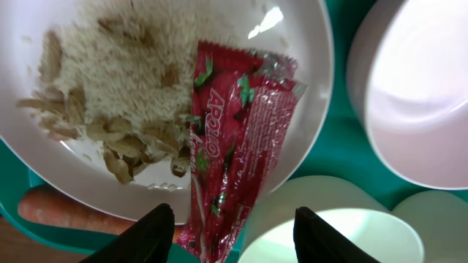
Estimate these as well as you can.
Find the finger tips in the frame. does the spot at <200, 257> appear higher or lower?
Lower

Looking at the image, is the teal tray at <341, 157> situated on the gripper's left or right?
Right

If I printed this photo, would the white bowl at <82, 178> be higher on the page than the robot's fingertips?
Yes

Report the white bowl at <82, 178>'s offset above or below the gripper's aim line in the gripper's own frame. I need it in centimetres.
Down 2.5 centimetres

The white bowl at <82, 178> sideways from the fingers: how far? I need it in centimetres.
Left 10.2 centimetres

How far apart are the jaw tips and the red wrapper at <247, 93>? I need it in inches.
Approx. 2.1 inches

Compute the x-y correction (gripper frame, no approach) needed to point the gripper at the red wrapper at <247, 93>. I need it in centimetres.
Right 0.7 centimetres, up 4.0 centimetres

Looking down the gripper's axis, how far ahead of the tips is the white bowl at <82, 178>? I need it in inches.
Approx. 2.2 inches

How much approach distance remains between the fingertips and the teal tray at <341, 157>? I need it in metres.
Approx. 0.073 metres

